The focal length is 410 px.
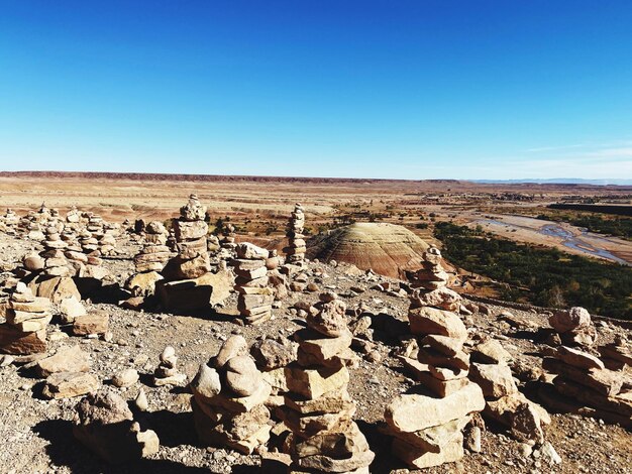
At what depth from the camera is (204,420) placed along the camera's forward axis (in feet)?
27.9

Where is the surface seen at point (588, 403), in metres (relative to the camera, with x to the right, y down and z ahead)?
(7.03, 4.32, 10.55)

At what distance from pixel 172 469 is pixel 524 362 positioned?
37.5 feet

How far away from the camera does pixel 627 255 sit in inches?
2311

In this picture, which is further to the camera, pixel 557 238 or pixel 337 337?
pixel 557 238

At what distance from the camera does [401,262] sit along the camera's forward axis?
3906 centimetres

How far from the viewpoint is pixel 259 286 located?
15.8 meters

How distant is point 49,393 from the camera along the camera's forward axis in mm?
9445

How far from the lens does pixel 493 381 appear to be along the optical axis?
9969mm

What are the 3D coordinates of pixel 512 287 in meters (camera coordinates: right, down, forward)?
(17.89, 4.65, 37.19)

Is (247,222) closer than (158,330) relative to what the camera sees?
No

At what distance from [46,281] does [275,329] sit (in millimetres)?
9222

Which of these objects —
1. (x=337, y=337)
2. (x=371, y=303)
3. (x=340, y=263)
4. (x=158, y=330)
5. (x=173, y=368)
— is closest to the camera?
(x=337, y=337)

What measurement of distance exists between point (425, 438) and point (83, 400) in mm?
6929

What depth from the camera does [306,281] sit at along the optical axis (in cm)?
2198

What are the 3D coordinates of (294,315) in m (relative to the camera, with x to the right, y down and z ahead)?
(-0.89, 3.19, 16.66)

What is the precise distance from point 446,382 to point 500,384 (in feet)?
7.64

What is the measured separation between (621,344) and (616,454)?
8172mm

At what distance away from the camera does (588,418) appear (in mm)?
10383

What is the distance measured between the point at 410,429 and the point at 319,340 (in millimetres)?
2580

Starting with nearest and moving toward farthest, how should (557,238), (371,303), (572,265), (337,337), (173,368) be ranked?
(337,337), (173,368), (371,303), (572,265), (557,238)

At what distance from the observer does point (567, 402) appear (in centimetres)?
1072

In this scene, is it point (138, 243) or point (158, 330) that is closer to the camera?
point (158, 330)
